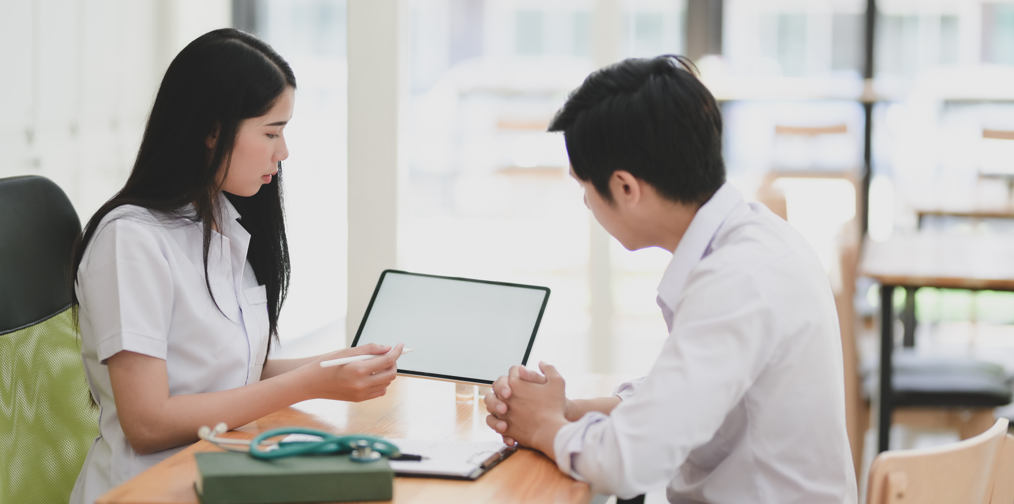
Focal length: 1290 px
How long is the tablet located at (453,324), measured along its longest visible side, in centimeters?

27.1 cm

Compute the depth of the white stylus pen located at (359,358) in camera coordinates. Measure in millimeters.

1882 mm

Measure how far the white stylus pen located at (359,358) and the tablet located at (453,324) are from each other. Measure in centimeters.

20.4 cm

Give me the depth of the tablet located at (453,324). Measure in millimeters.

2032 mm

